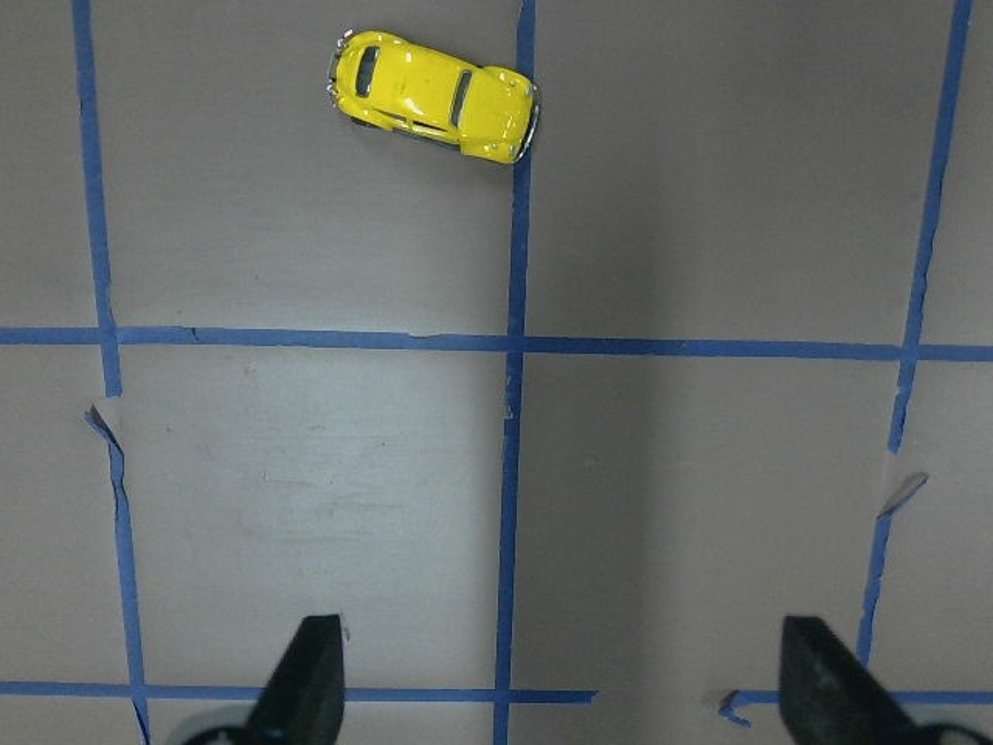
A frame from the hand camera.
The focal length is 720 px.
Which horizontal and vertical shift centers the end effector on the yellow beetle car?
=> left 70 mm / up 187 mm
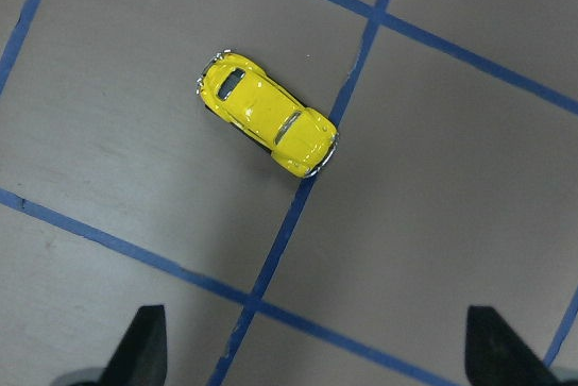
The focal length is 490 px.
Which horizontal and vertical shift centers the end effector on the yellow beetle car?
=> left 39 mm / up 73 mm
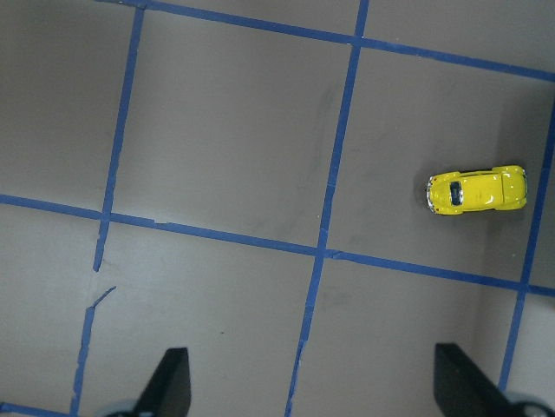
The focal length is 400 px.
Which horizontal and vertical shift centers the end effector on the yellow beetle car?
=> right 219 mm / up 54 mm
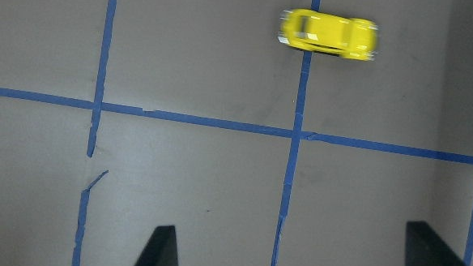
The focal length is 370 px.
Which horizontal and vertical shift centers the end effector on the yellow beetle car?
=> right 40 mm / up 108 mm
